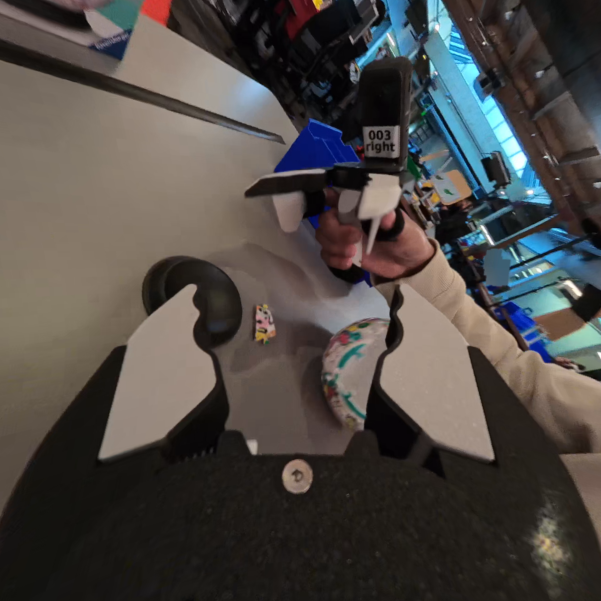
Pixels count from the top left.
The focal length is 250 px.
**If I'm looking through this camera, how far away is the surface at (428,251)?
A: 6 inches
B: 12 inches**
B: 12 inches

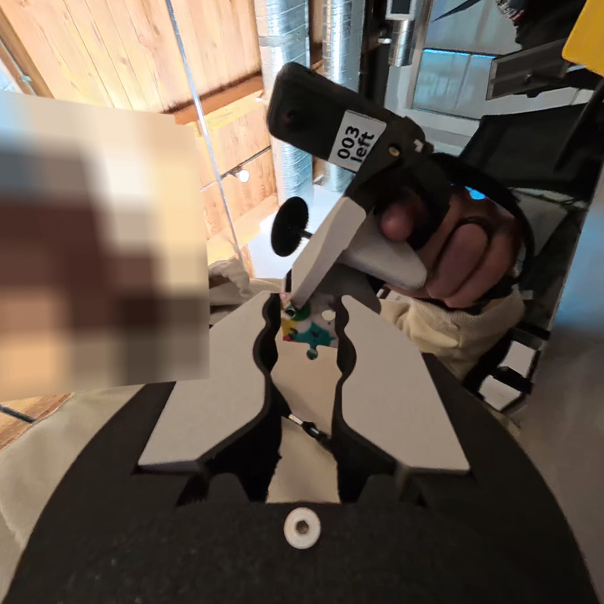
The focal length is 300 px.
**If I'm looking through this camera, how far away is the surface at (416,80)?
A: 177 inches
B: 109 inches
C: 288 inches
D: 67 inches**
A: 177 inches

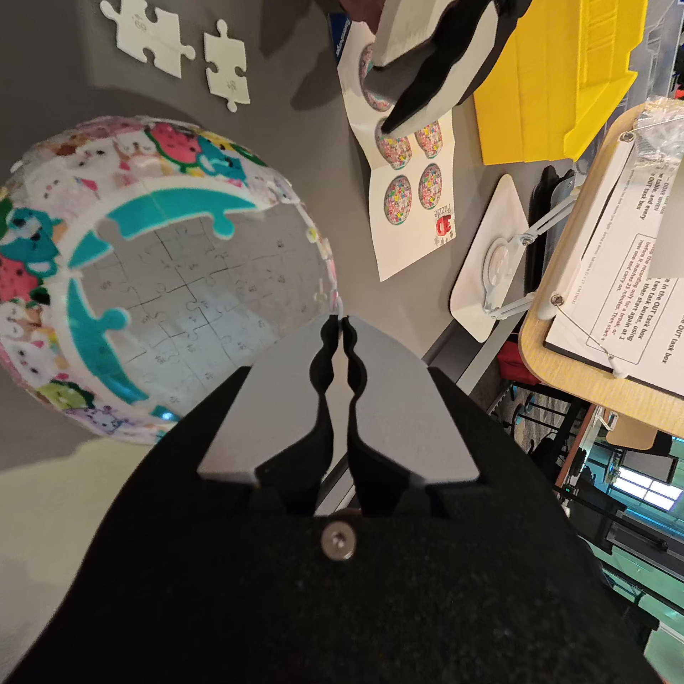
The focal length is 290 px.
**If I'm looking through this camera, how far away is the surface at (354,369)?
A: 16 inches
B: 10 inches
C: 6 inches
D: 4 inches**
D: 4 inches

